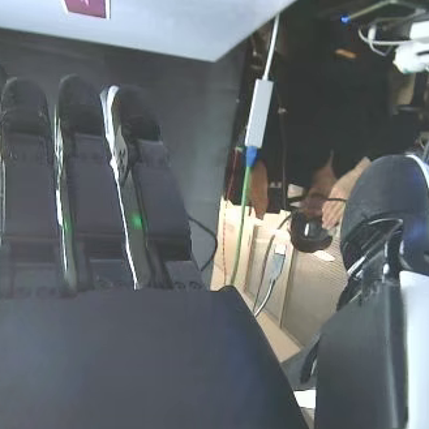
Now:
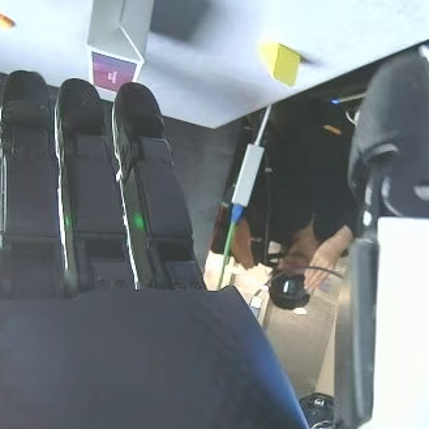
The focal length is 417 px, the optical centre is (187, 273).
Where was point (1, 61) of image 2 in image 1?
out of view
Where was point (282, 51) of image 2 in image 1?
out of view
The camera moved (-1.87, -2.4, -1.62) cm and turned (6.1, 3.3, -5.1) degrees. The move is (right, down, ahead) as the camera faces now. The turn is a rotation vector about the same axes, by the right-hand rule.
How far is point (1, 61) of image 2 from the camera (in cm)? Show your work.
Same point in image 1: out of view, so can't triangulate
Depth by eye ~ 67.5 cm
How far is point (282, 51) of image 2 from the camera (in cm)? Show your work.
Same point in image 1: out of view, so can't triangulate
Depth by eye ~ 38.7 cm
